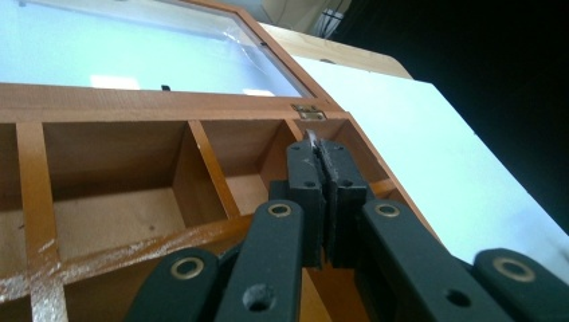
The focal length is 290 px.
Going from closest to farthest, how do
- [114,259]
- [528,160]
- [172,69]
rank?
[114,259] < [172,69] < [528,160]

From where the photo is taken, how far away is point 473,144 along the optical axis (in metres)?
0.46

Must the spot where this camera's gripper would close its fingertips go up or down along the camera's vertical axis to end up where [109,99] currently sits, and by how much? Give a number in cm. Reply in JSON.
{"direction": "up", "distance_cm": 3.0}

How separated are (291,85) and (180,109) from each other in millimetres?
119

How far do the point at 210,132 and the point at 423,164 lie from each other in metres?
0.28

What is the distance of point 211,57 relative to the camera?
27.3 cm

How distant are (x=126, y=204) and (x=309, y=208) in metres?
0.12

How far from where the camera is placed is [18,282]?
0.08 meters

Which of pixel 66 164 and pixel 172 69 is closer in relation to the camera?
pixel 66 164

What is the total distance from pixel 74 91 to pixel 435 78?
1.20 meters

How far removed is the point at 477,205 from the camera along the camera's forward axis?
0.34m

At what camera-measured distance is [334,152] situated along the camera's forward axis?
4.03 inches

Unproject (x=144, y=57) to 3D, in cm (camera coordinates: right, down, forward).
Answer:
(-11.3, -8.4, 23.3)

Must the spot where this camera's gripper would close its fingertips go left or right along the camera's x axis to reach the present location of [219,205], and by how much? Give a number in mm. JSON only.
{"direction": "left", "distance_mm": 38}

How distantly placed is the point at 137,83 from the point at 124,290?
15.4 cm

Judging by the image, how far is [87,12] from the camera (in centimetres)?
23.4

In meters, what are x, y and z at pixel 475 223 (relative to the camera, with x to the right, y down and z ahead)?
(0.210, 0.068, 0.318)

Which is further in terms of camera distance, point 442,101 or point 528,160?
point 528,160

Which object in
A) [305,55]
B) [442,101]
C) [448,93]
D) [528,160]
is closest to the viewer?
[305,55]

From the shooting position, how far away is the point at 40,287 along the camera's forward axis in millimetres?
82

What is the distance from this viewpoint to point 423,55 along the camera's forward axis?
3.678ft

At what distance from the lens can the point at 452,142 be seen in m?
0.43

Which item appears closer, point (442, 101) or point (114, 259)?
point (114, 259)

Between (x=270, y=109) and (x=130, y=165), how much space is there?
8.7cm

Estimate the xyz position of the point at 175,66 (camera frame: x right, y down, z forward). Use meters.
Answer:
(-0.092, -0.079, 0.243)

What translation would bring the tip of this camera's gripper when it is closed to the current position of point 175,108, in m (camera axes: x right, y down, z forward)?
(-0.066, -0.029, 0.036)

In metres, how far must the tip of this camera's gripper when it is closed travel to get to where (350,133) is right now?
0.12
